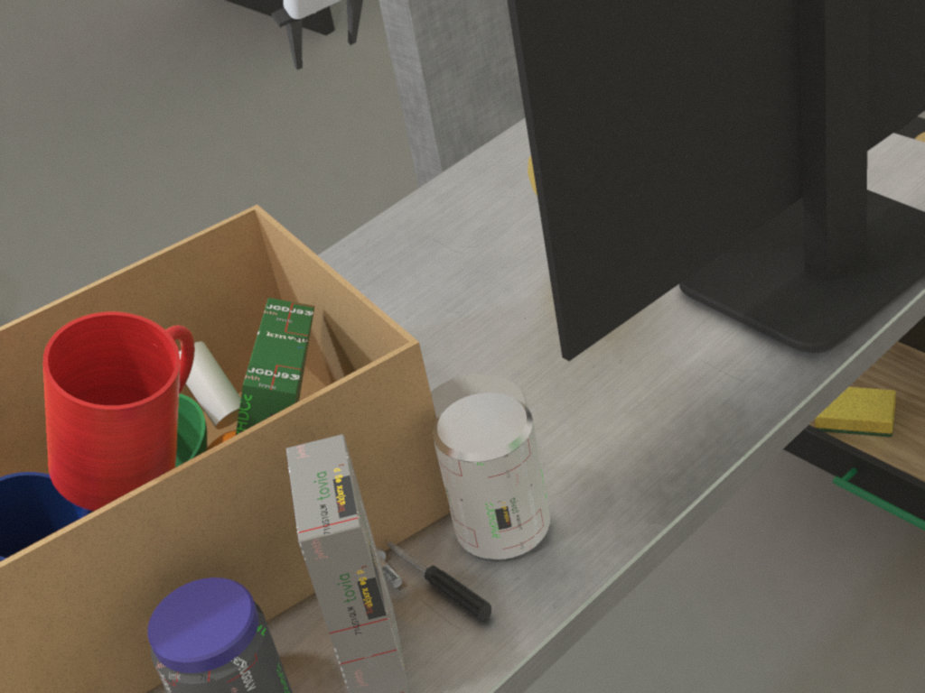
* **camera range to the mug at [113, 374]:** 105.9 cm.
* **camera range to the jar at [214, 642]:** 94.8 cm.
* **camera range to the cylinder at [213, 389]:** 116.2 cm.
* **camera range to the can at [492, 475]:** 105.1 cm.
